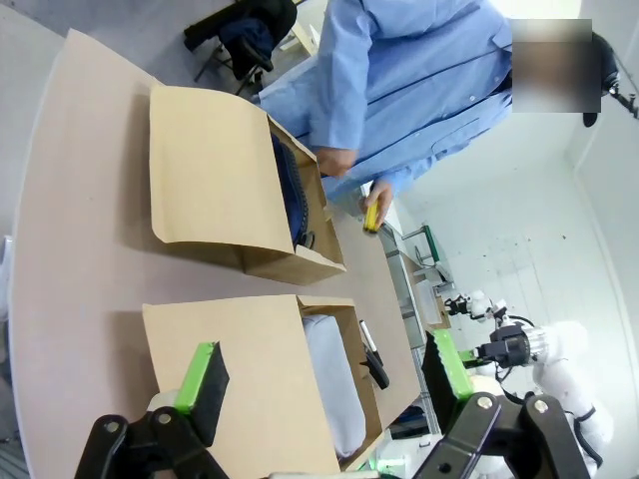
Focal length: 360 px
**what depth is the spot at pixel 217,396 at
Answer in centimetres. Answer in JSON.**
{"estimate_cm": 12.2}

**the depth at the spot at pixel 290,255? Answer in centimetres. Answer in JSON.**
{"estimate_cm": 47.6}

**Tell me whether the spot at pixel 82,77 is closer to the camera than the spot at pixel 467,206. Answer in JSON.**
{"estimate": true}

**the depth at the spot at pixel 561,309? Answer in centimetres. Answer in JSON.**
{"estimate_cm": 276.6}

